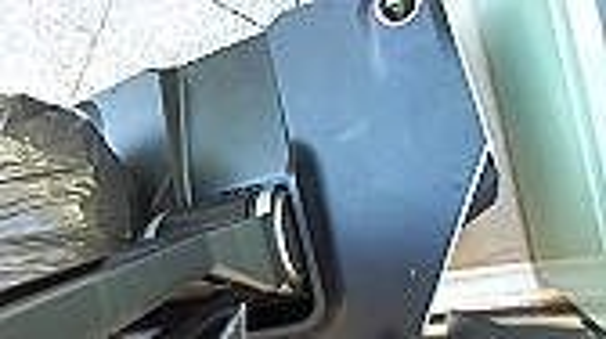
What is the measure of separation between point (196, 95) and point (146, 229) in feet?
0.827

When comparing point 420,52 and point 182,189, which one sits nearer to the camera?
point 420,52

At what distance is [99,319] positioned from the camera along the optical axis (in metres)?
0.169

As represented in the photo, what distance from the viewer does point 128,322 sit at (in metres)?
0.184

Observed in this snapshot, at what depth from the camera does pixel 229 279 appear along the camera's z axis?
29.1 cm

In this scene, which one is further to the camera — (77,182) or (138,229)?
(138,229)

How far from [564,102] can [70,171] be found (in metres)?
0.558

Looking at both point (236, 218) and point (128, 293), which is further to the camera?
point (236, 218)

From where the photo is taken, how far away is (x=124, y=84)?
563 millimetres

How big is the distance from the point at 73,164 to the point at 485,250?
2.218ft

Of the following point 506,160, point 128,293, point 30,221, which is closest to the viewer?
point 128,293

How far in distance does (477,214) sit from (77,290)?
39.7 cm

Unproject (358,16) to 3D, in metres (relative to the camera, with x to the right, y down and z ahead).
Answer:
(0.075, -0.202, 0.426)

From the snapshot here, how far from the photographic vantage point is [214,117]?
535 millimetres

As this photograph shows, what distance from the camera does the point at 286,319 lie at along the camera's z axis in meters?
0.391

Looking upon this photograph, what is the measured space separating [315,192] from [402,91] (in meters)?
0.166

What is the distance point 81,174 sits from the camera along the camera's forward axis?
0.344 metres

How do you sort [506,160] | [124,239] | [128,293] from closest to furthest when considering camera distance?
[128,293] → [124,239] → [506,160]

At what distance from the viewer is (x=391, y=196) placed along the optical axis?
39.2 centimetres

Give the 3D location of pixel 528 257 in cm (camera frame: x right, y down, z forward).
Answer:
(42.2, 16.5, 60.3)

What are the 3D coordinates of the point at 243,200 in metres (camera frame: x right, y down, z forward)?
(-0.066, 0.034, 0.367)

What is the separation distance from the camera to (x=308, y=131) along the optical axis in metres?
0.433

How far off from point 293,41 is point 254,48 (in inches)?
4.03
